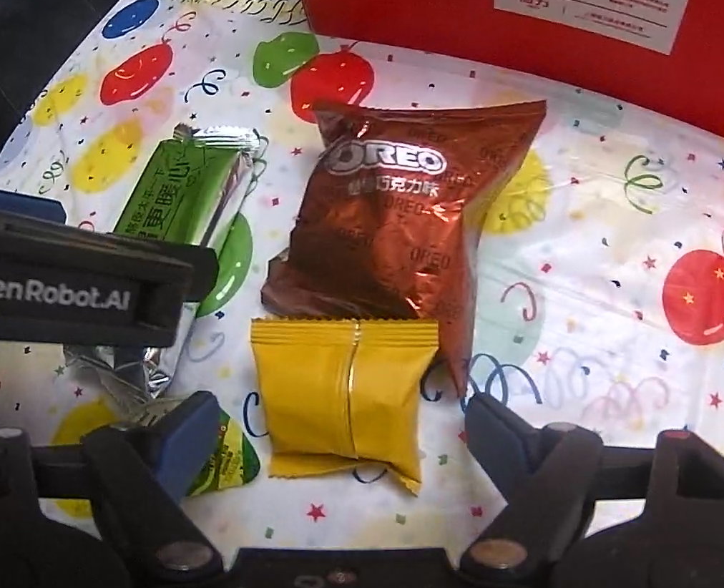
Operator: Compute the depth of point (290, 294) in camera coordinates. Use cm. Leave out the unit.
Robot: 17.7
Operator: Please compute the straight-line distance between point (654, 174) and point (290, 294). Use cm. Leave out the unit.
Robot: 16.1
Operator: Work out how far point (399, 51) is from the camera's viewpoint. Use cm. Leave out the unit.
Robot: 24.6
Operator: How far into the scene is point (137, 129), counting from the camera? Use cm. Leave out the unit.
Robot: 25.3
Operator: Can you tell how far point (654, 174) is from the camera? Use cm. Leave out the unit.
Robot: 20.2
